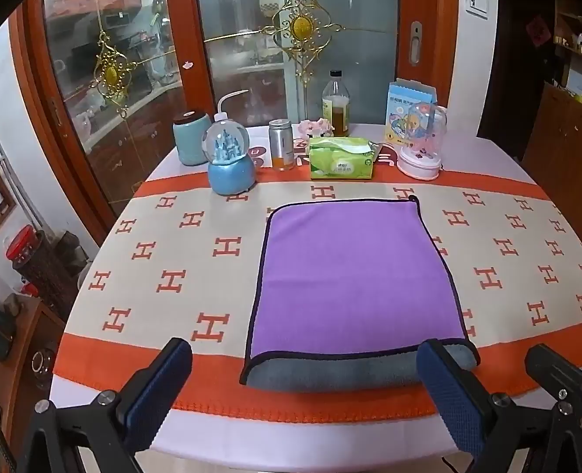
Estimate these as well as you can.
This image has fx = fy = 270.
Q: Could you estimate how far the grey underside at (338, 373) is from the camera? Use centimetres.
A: approx. 27.4 cm
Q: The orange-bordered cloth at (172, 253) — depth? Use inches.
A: approx. 17.7 in
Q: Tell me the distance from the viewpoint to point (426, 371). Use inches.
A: approx. 3.7 in
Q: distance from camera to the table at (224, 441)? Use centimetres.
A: approx. 23.1 cm
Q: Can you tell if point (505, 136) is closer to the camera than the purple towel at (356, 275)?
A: no
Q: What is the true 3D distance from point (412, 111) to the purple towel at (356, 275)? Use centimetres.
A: approx. 39.1 cm
